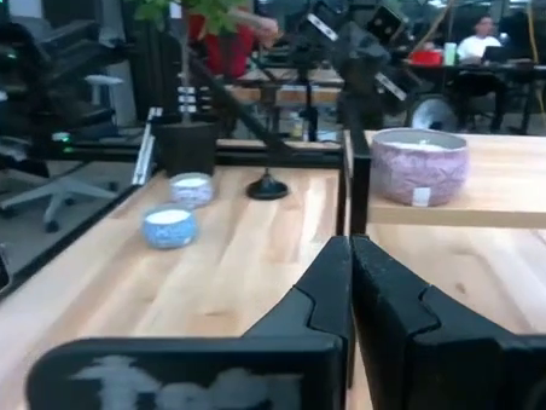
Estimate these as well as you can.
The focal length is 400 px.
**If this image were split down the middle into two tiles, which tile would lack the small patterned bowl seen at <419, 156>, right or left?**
left

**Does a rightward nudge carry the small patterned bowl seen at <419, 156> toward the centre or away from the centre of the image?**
away from the centre

